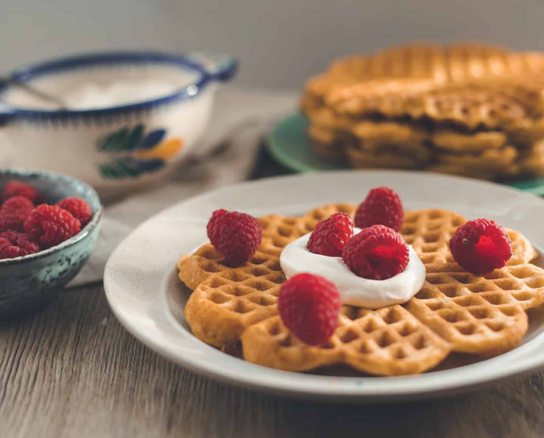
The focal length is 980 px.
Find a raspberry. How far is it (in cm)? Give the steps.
Position in the image: (309, 307)
Edges: (299, 273), (321, 343)
Size in the image = sqrt((321 - 299)^2 + (343 - 273)^2) = 73 px
Physical size: about 2.6 cm
Depth = focal length * physical size / size in the image = 980 * 2.6 / 73 = 34.9 cm
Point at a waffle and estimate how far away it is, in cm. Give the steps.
Position in the image: (351, 344)
Edges: (243, 346), (447, 342)
Size in the image = sqrt((447 - 243)^2 + (346 - 342)^2) = 204 px
Physical size: about 7.3 cm
Depth = focal length * physical size / size in the image = 980 * 7.3 / 204 = 35.1 cm
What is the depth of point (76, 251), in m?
0.400
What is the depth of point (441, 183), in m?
0.476
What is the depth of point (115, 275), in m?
0.395
